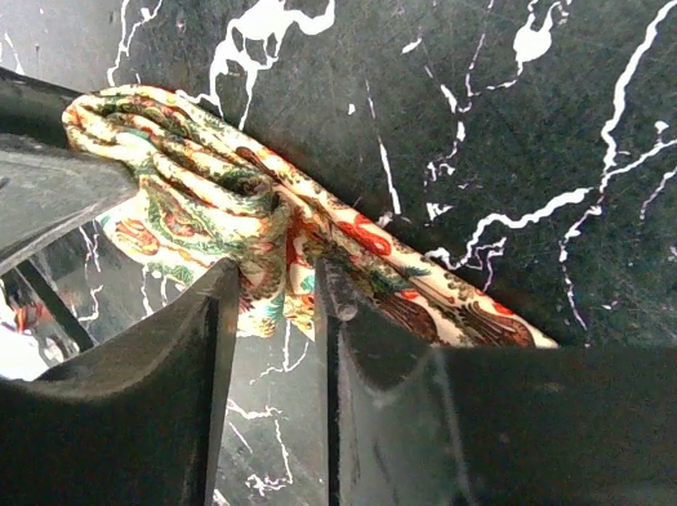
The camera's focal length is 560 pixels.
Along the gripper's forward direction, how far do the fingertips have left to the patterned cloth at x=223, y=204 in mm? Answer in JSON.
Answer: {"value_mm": 11}
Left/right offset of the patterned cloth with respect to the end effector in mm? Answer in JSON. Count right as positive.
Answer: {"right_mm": -12}
